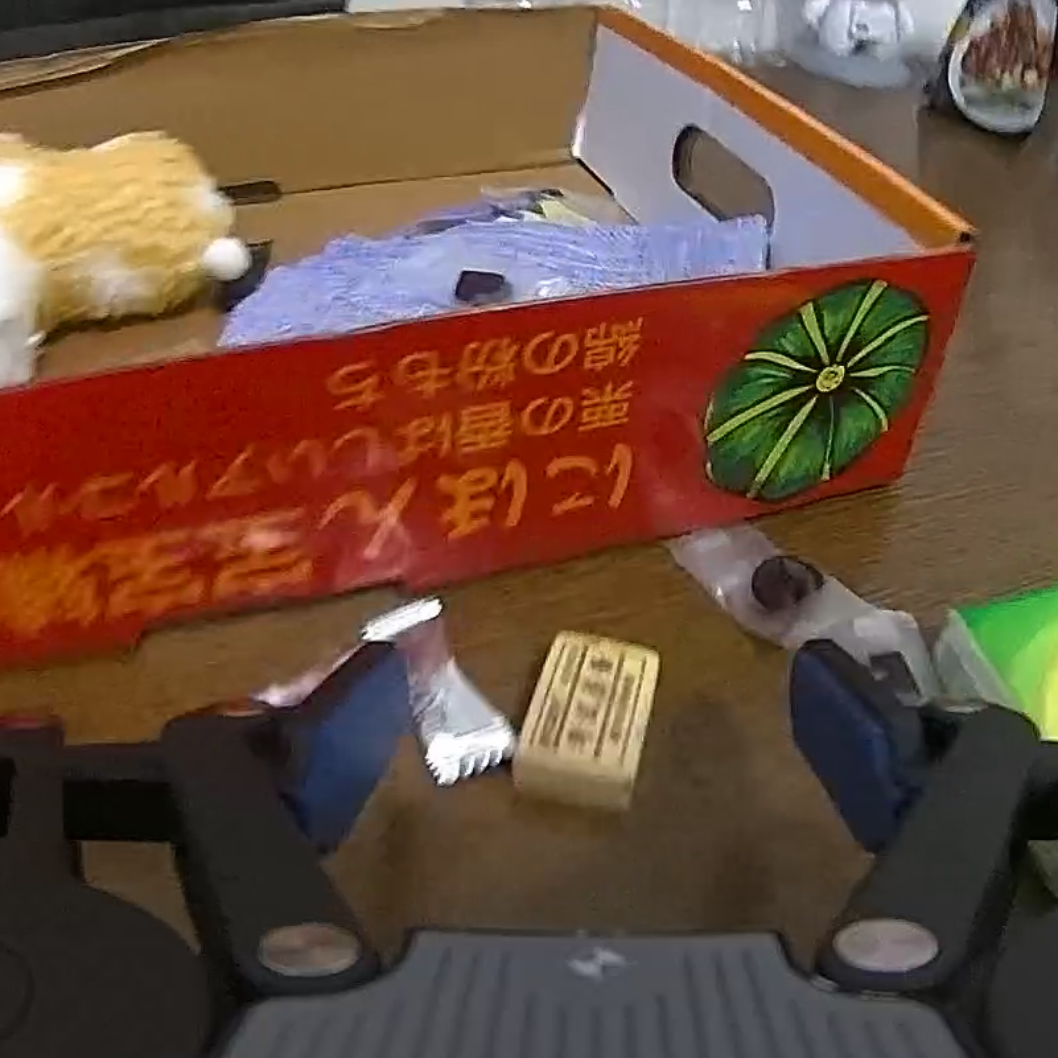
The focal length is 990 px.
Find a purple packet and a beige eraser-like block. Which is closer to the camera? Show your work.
Purple packet: pixel (503, 266), depth: about 29.0 cm
Beige eraser-like block: pixel (589, 717), depth: about 17.6 cm
Depths: 17.6 < 29.0
Answer: beige eraser-like block
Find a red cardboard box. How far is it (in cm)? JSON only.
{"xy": [292, 497], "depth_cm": 17.9}
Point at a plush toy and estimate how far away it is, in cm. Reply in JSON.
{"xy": [41, 259], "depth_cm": 24.7}
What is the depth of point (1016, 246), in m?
0.403
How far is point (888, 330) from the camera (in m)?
0.217
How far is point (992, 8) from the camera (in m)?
0.523
